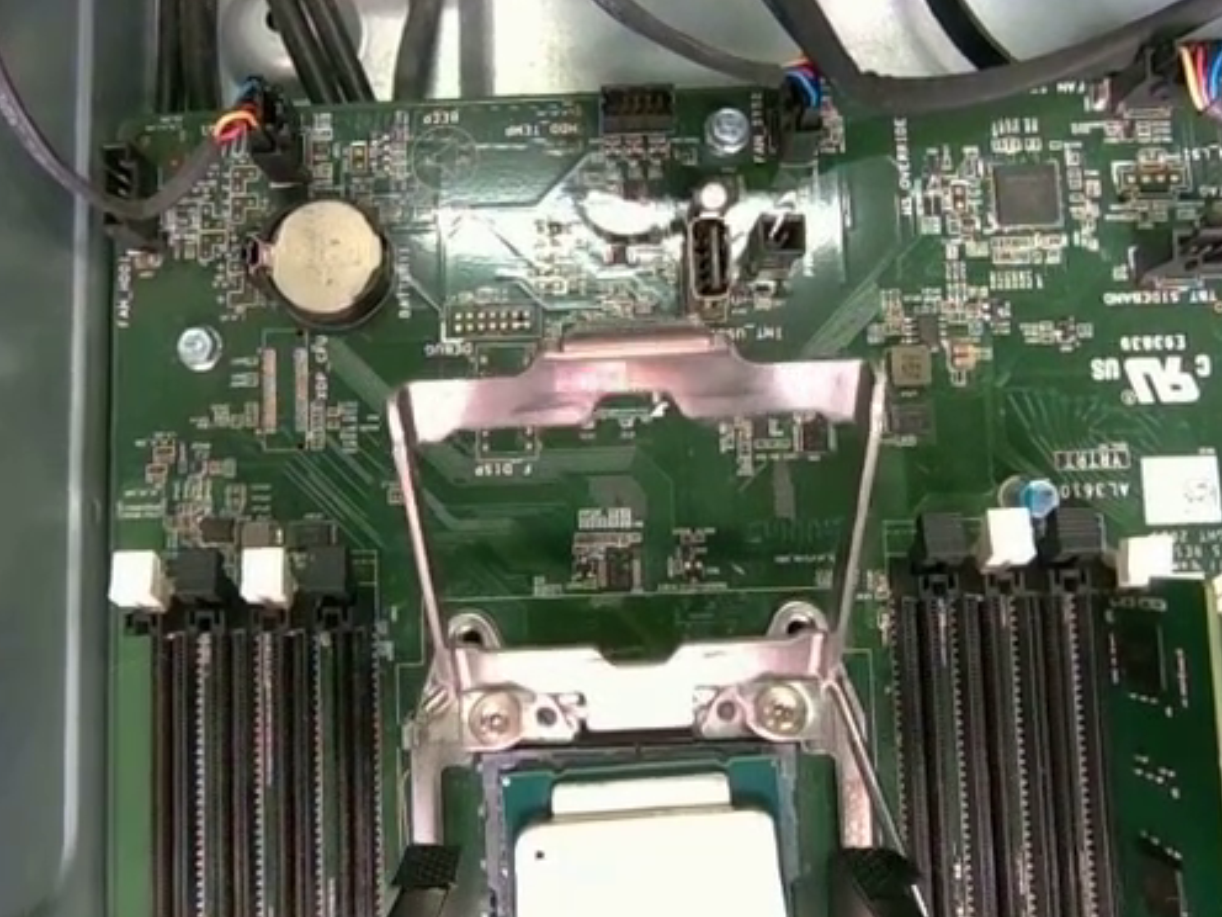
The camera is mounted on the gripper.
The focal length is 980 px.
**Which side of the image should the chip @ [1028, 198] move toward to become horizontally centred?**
Left

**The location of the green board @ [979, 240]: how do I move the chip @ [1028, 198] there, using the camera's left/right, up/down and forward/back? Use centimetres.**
0.9 cm left; 0.7 cm down; 0.0 cm back

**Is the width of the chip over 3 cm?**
No

